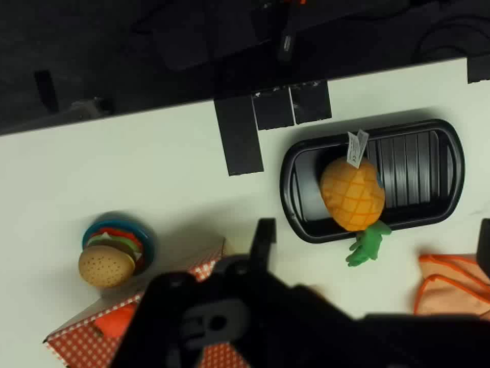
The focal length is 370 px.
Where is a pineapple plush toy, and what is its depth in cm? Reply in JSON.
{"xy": [351, 190], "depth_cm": 46.6}
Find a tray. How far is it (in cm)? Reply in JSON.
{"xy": [414, 151], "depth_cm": 53.4}
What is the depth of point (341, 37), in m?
1.249
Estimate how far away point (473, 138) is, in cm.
54.3
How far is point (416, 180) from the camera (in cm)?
54.9
